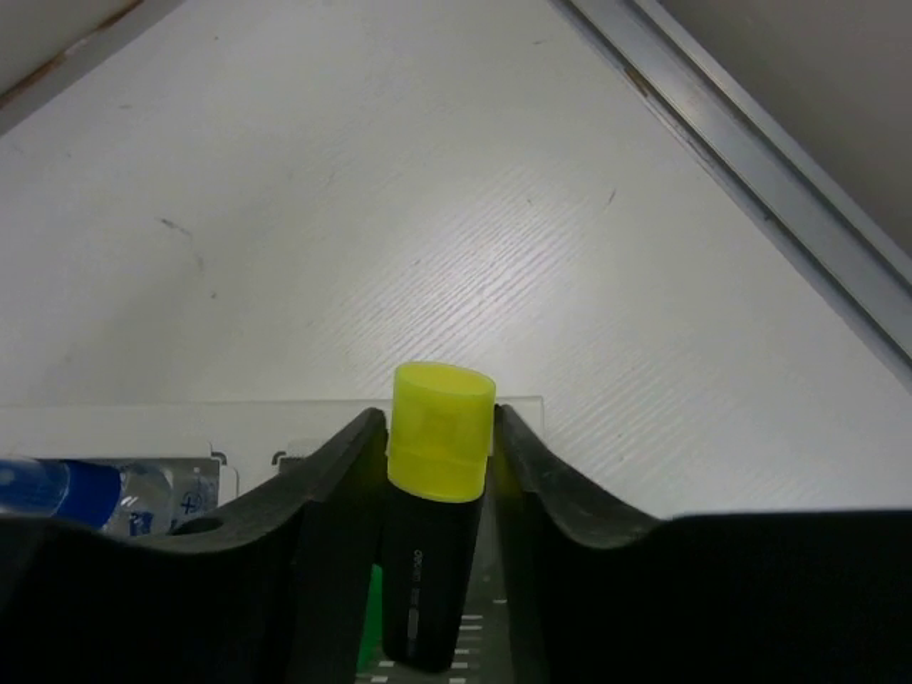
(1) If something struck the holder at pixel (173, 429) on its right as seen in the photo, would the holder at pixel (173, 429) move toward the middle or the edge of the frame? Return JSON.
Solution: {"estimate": "the edge"}
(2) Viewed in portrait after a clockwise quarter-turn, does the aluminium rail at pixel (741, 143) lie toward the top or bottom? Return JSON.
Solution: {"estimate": "bottom"}
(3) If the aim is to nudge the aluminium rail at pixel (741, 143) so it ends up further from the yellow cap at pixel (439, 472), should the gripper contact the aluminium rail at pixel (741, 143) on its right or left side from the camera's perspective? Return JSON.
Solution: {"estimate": "left"}
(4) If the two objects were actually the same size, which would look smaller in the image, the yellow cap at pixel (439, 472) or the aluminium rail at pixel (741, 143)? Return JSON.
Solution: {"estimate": "the aluminium rail"}
